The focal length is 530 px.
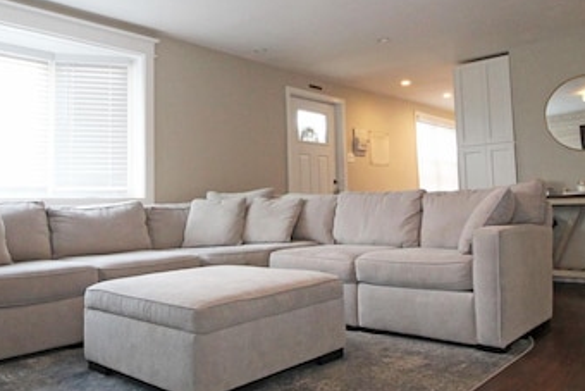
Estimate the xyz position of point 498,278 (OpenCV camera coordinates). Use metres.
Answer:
(0.99, 0.39, 2.58)

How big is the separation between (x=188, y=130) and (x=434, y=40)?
2.56m

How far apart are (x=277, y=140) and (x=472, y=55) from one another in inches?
91.2

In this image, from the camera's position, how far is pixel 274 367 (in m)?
2.20

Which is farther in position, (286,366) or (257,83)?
(257,83)

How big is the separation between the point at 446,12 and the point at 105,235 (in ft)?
10.7

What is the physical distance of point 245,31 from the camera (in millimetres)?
4762

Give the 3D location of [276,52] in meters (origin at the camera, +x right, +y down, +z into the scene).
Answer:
(-0.17, -1.50, 5.43)

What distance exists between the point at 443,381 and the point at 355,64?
4.38 metres

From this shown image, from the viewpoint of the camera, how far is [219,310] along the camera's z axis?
201 centimetres

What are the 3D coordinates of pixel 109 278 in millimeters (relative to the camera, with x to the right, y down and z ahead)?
(-1067, 475, 3108)

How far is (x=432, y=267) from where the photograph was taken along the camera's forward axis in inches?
110

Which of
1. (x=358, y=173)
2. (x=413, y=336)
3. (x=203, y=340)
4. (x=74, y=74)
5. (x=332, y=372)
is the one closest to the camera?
(x=203, y=340)

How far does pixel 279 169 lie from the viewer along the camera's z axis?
593 centimetres

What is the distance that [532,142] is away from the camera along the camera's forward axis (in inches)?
211

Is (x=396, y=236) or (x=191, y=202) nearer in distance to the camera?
(x=396, y=236)

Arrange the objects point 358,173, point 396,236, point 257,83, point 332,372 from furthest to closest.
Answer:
1. point 358,173
2. point 257,83
3. point 396,236
4. point 332,372

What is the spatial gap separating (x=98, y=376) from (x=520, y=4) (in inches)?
159

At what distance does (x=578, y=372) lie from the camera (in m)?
2.30

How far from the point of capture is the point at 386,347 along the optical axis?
2.77 m

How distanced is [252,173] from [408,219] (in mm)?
2413

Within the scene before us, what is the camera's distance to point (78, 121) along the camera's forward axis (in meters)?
4.44

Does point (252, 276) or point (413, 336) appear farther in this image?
point (413, 336)
